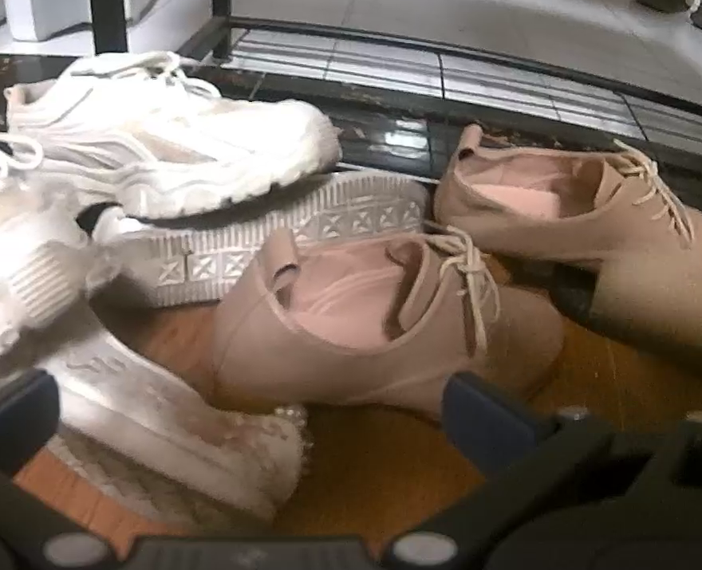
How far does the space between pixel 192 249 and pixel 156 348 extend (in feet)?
0.21

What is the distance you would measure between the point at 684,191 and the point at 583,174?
0.34 m

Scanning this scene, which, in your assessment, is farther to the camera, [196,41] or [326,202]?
[196,41]

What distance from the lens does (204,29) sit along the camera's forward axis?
614 millimetres

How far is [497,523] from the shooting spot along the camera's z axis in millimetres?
69

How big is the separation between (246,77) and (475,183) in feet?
1.26

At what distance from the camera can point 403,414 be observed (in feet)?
1.11

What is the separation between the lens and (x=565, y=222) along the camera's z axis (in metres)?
0.33

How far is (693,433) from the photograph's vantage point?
0.291 feet

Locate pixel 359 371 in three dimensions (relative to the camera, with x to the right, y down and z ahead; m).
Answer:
(0.004, 0.039, 0.266)

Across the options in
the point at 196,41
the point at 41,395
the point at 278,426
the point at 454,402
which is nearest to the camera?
the point at 41,395

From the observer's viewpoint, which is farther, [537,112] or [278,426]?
[537,112]

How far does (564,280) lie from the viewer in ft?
1.35

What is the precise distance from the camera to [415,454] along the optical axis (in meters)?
0.32

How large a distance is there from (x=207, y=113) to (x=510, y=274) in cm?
23.6

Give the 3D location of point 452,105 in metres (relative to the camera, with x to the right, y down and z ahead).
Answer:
(0.120, -0.200, 0.647)

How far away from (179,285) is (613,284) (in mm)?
274

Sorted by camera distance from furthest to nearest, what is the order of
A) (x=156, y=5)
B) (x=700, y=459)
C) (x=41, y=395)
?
(x=156, y=5) > (x=41, y=395) > (x=700, y=459)

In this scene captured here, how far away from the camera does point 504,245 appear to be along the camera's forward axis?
1.162ft

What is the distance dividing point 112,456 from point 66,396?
0.105ft

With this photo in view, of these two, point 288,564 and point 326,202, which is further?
point 326,202

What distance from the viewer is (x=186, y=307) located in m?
0.36

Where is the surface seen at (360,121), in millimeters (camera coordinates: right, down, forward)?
(12, -167, 594)
